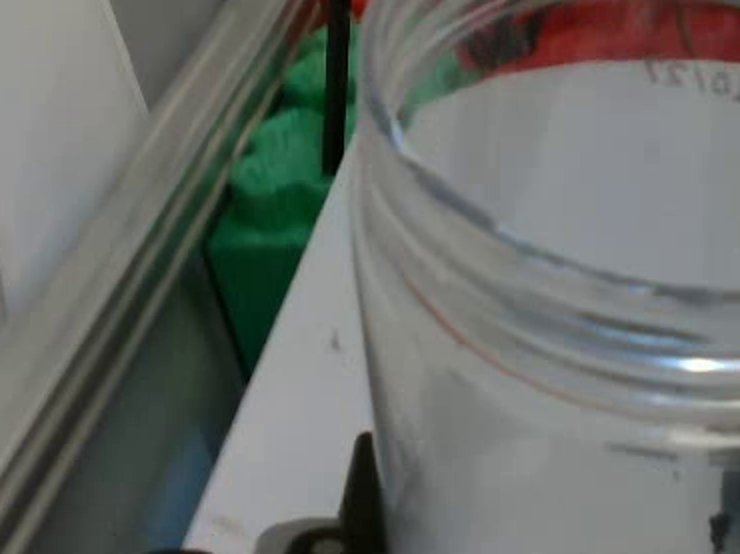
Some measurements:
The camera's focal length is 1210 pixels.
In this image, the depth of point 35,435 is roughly 66.2 cm.
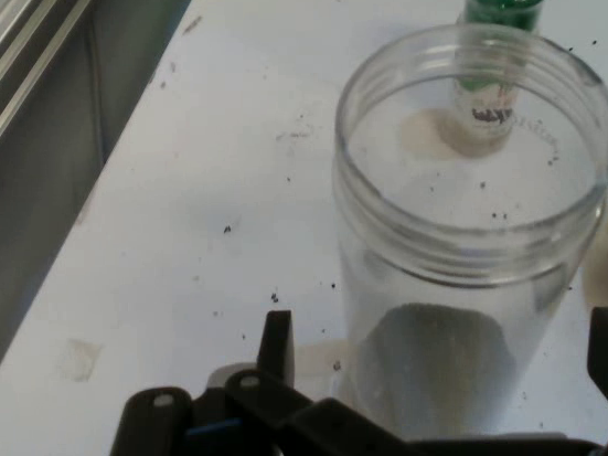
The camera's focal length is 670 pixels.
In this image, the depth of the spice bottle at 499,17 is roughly 29.3 cm.
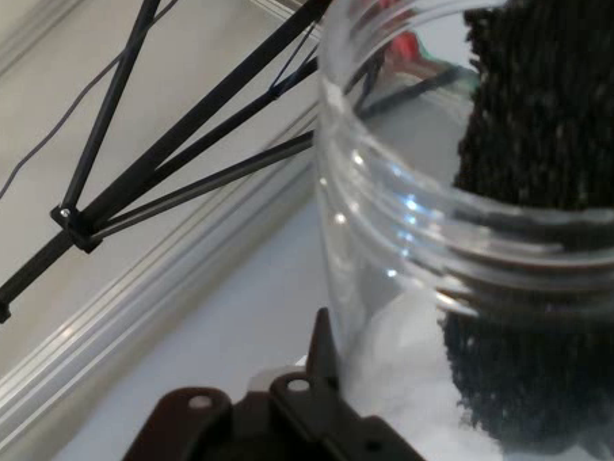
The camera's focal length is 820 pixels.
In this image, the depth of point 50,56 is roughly 262.4 cm.
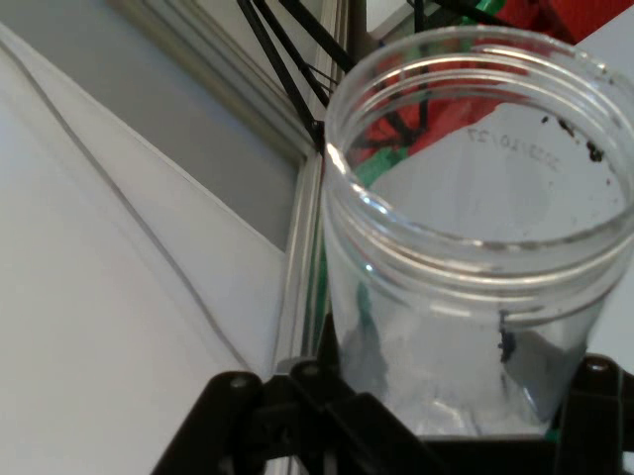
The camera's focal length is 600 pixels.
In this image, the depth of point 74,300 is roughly 65.3 cm.
